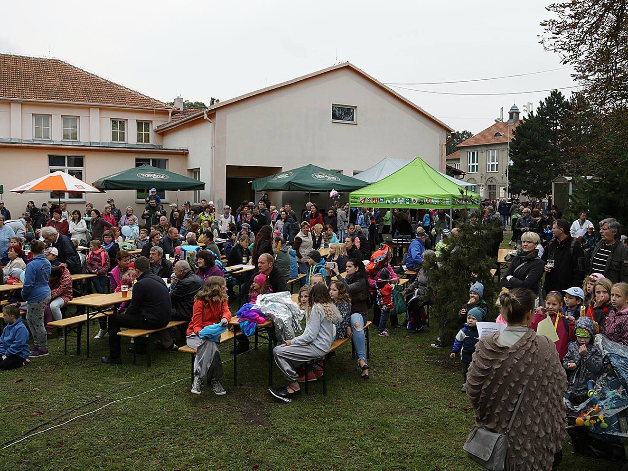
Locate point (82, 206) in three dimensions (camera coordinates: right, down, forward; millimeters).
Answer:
(-10432, -1295, 24599)

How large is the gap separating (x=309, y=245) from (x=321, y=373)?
18.8ft

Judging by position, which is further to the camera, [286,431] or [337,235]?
[337,235]

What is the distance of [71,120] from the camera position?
2850 cm

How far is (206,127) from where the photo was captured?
23.8 metres

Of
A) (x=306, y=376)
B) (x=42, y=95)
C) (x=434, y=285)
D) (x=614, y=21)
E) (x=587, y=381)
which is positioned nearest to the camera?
(x=587, y=381)

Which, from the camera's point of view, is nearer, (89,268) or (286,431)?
(286,431)

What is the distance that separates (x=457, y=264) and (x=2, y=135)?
27.0m

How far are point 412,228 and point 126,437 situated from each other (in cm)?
1332

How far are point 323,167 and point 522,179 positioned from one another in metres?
33.7

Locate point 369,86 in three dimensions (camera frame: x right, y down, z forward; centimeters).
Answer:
(274, -737, 2617)

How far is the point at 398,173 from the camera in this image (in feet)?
51.5

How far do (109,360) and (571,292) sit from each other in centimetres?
617

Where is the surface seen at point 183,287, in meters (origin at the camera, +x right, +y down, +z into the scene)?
(-1.92, 0.77, 7.99)

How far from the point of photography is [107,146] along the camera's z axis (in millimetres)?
24773

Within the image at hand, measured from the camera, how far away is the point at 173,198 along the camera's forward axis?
2618 cm

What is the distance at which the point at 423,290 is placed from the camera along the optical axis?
8.80 meters

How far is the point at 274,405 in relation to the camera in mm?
6090

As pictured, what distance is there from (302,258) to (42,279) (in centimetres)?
569

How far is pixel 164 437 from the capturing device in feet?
17.6

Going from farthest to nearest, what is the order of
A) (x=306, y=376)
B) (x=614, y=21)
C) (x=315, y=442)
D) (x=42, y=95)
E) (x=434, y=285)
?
(x=42, y=95)
(x=614, y=21)
(x=434, y=285)
(x=306, y=376)
(x=315, y=442)

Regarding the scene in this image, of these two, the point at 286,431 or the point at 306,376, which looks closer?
the point at 286,431

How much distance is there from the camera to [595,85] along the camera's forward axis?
449 inches
